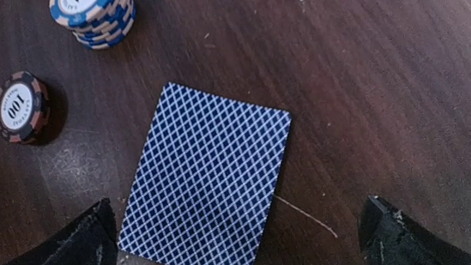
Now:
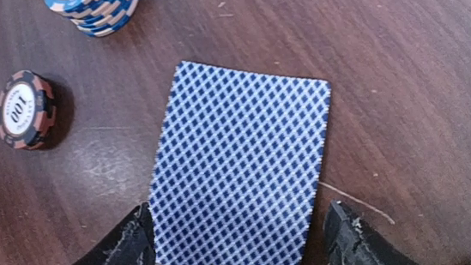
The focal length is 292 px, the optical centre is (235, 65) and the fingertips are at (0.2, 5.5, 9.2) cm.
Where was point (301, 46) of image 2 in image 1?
[271, 80]
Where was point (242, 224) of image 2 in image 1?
[207, 225]
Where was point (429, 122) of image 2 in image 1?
[375, 154]
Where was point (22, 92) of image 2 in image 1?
[21, 91]
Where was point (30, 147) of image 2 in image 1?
[23, 141]
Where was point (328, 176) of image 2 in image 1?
[282, 191]
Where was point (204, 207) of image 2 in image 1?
[176, 208]
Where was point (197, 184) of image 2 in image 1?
[172, 188]
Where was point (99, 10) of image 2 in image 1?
[99, 28]
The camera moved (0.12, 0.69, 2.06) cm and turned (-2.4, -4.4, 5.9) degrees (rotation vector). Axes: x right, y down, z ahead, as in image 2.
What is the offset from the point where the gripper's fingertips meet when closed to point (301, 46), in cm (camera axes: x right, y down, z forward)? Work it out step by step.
Match in image 1: (271, 80)
Lens distortion: small
With the camera's turn undone = (271, 80) rotated by (2.4, 4.4, -5.9) degrees = (295, 63)
Shift in y = 63 - 46 = 17 px
Pixels from centre = 63 - 65 = -2 px
Depth = (focal length × move down - pixels from centre × move ahead) / shift = (292 × 0.69 - (-2) × 2.06) / 17 = (201.48 - (-4.12)) / 17 = 205.6 / 17 = 12.1 cm
Right of the camera = (x - centre x) × depth / focal length = (301 - 235) × 12.1 / 292 = 2.7 cm
Down from the camera = (y - centre y) × depth / focal length = (46 - 65) × 12.1 / 292 = -0.8 cm
Offset = (right, down, depth) - fingertips = (2.7, -0.8, 12.1) - (0.2, 5.5, 9.2) = (2.5, -6.3, 2.9) cm
Between the fingers? no
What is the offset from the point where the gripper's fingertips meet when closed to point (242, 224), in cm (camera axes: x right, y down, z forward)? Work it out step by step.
Match in image 1: (207, 225)
Lens distortion: too large to triangulate
Depth by eye ≈ 9.8 cm
Right of the camera ≈ 0.2 cm
Down from the camera ≈ 6.0 cm
Offset = (right, down, depth) - fingertips = (0.2, 6.0, 9.8) - (0.2, 5.5, 9.2) = (0.0, 0.5, 0.6) cm
Between the fingers? yes
